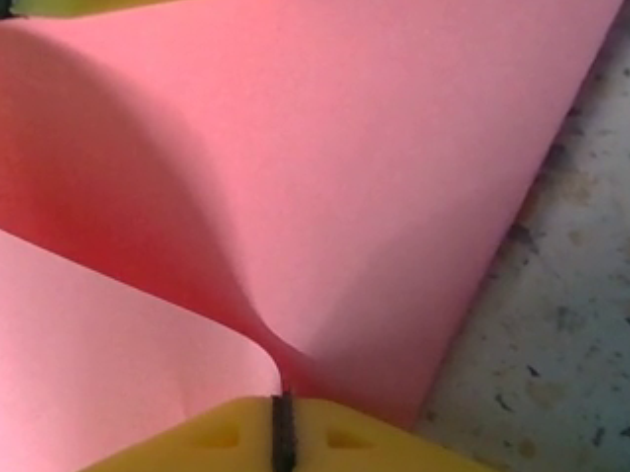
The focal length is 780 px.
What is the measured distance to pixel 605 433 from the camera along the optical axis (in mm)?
87

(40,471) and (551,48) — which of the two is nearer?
(551,48)

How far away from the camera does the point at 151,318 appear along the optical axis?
11.0cm

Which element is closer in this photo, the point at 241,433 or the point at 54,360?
the point at 241,433

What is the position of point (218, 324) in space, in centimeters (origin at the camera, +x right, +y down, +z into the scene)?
(-1.3, 1.2, 10.5)

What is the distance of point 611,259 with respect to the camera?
0.083 m

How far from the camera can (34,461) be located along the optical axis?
5.01 inches

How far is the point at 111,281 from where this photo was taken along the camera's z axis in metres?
0.111

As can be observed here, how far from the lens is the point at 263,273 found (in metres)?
0.099

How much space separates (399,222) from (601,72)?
0.027 metres

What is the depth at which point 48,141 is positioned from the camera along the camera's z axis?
110mm

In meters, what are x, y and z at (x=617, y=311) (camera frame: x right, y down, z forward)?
(0.032, 0.008, 0.084)

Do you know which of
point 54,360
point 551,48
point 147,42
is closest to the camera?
point 551,48

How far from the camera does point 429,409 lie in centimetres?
9.6

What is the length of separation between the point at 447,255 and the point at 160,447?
0.037 m

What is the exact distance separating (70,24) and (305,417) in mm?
62

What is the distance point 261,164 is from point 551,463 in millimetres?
48

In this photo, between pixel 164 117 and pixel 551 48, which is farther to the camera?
pixel 164 117

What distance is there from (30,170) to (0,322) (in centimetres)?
2.7

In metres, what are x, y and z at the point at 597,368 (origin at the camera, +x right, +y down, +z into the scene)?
(0.030, 0.014, 0.086)

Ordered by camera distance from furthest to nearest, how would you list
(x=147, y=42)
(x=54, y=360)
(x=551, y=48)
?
(x=54, y=360) > (x=147, y=42) > (x=551, y=48)

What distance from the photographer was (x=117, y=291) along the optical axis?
111 mm

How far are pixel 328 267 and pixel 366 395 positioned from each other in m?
0.017
